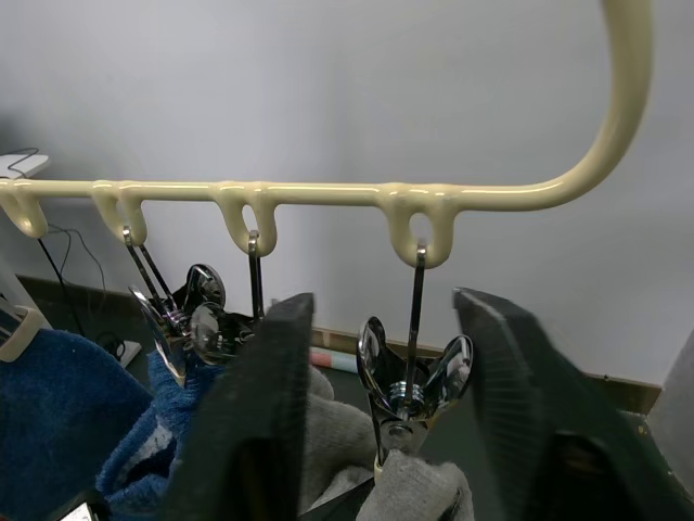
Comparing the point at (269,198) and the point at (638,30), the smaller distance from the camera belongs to the point at (638,30).
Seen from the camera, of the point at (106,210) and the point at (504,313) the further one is the point at (106,210).
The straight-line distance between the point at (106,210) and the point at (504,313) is 14 cm.
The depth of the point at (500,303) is 9 cm.
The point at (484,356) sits 9 cm from the camera.
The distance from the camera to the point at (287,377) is 7 cm.
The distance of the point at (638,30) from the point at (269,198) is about 9 cm.
